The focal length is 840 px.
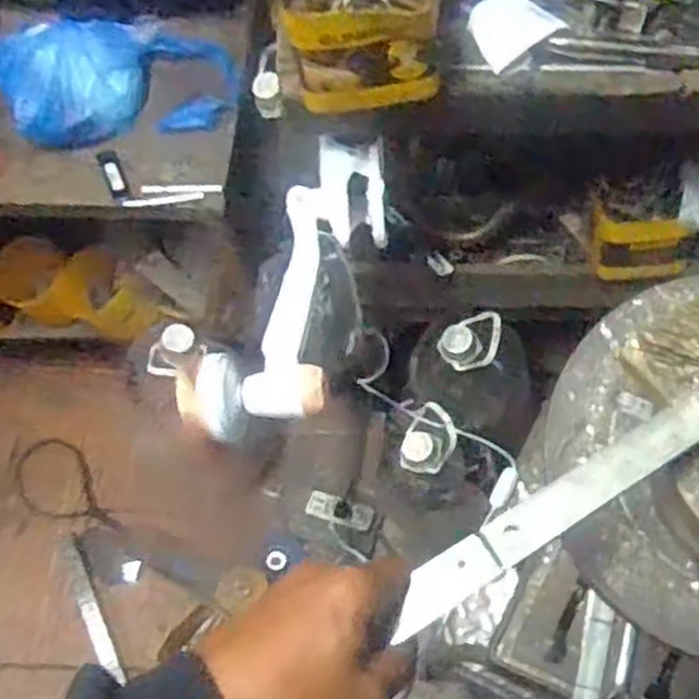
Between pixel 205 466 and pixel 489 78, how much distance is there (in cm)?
85.5

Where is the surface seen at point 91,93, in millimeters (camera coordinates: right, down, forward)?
(-303, -306, 1166)

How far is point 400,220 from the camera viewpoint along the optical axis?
1127 millimetres

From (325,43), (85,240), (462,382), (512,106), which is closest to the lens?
(325,43)

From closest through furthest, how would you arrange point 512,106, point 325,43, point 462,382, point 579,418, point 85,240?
point 579,418, point 325,43, point 512,106, point 462,382, point 85,240

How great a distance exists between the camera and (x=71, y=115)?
117.0 cm

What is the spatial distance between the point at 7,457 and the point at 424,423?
78.0cm

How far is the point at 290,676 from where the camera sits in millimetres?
337

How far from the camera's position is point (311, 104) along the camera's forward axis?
2.468ft

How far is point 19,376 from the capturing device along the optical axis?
59.84 inches

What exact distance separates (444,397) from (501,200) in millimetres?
278

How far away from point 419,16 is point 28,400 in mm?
1070

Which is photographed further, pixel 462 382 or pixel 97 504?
pixel 97 504

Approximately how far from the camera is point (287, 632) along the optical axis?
0.35m

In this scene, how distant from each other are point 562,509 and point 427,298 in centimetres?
78.3

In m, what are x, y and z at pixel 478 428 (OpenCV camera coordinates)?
(0.187, 0.113, 1.175)

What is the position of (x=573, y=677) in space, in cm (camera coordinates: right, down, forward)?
(22.3, 32.7, 77.6)

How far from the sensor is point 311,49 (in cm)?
70.1

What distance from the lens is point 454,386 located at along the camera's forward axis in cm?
117.2

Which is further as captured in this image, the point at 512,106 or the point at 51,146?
the point at 51,146

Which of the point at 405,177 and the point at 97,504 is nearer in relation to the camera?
the point at 405,177

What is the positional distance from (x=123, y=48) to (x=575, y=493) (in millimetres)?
999

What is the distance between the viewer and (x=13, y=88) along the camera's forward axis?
1.18 m
